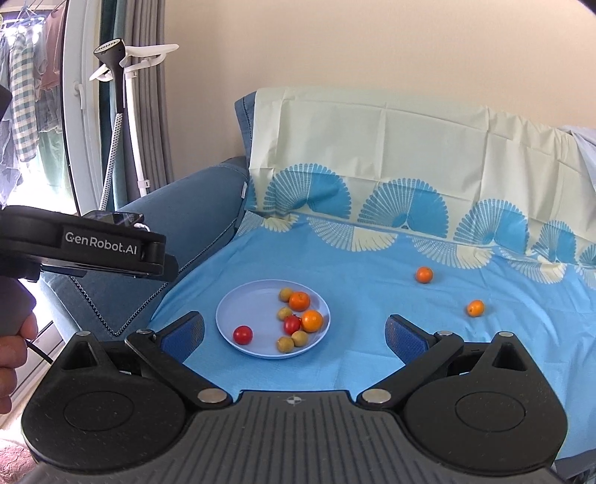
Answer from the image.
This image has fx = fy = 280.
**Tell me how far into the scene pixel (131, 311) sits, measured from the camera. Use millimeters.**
405 mm, roughly.

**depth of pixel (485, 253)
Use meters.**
Depth: 0.652 m.

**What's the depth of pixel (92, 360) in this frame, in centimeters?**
It's roughly 6.9 cm from the lens.

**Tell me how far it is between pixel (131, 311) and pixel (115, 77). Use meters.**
About 0.733 m apart.

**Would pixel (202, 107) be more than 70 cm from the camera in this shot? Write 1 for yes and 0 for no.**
1

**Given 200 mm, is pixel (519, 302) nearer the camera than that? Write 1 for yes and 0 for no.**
0

